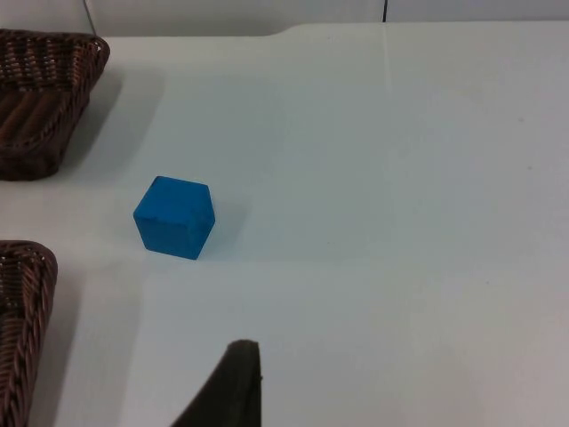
The estimated depth of the blue cube @ 175,217 from the camera is 45 centimetres.
The spot at 290,184 is at a depth of 54 centimetres.
Measured from the camera, the spot at 469,381 is 40 centimetres away.
Between the spot at 385,77 and the spot at 222,263, the more distant from the lens is the spot at 385,77.
The camera's distance to the spot at 542,155 comes out to 55 centimetres.
The 3D distance between the blue cube @ 175,217 and the spot at 469,381 comes to 26 centimetres.
